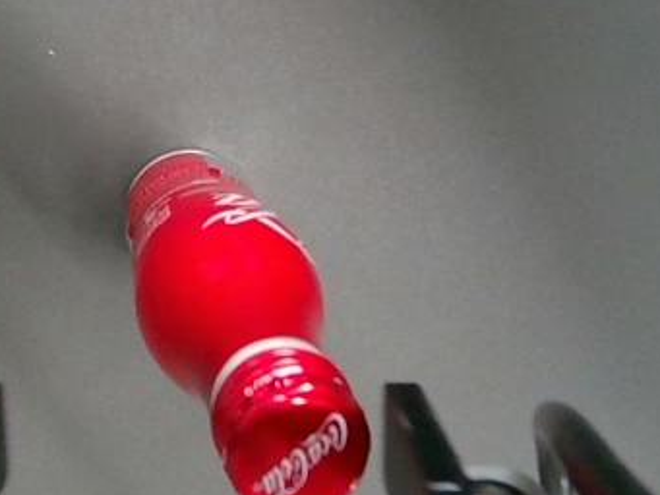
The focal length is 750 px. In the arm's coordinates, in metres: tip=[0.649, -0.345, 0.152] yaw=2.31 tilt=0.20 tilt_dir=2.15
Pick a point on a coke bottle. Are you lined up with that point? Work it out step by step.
Coke bottle: at (233, 331)
Where the gripper would land: (183, 399)
Error right in the image ≈ 0.011 m
Error up in the image ≈ 0.015 m
Image right, in the arm's axes = (cos(yaw), sin(yaw)) = (cos(2.31), sin(2.31)) = (-0.674, 0.739)
Image up, in the arm's axes = (-sin(yaw), cos(yaw)) = (-0.739, -0.674)
Move = error right × image right + error up × image up = 0.011 × (-0.674, 0.739) + 0.015 × (-0.739, -0.674) = (-0.018, -0.002) m
Target = tip + move = (0.649, -0.345) + (-0.018, -0.002) = (0.631, -0.347) m
Distance to move = √((-0.018)² + (-0.002)²) = 0.018 m
Lined up (within 0.02 m)? 0.018 < 0.02, so yes
